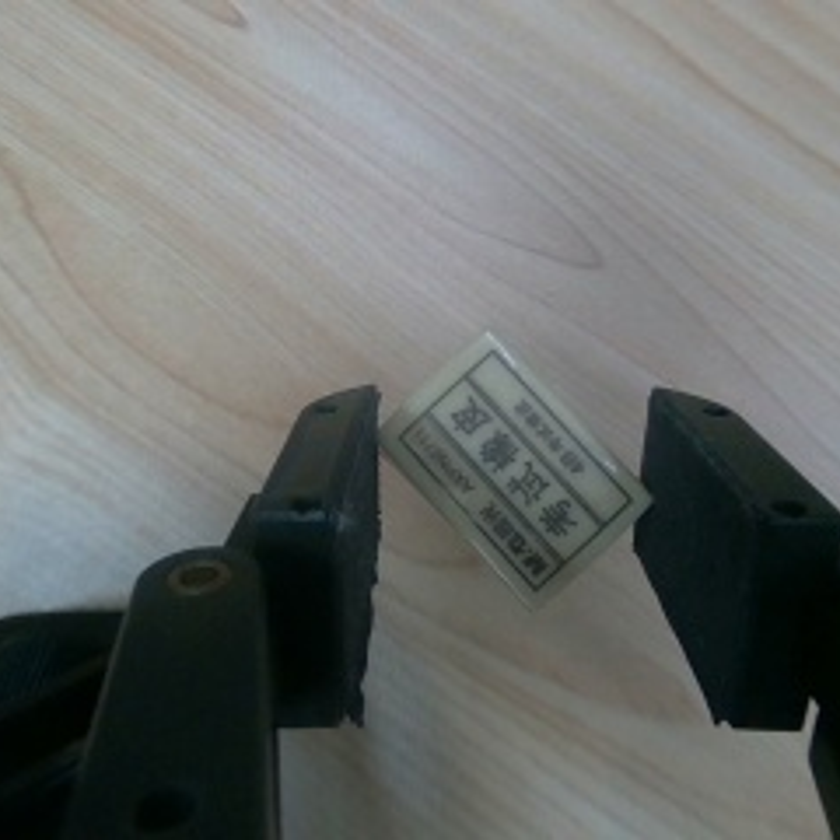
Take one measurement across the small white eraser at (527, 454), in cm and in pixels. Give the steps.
Real size ≈ 2.3 cm
Endpoints: (454, 523), (569, 415)
Size in pixels = √((569 − 454)² + (523 − 415)²) = 158 px
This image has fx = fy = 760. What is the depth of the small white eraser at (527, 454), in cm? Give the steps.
Distance from the camera = focal length × real size ÷ size in pixels = 760 × 2.3 ÷ 158 = 11.1 cm
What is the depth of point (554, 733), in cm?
14.7
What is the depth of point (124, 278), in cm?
16.5
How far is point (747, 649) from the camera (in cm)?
7.6
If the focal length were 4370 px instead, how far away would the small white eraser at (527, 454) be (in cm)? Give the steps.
Distance from the camera = focal length × real size ÷ size in pixels = 4370 × 2.3 ÷ 158 = 63.6 cm
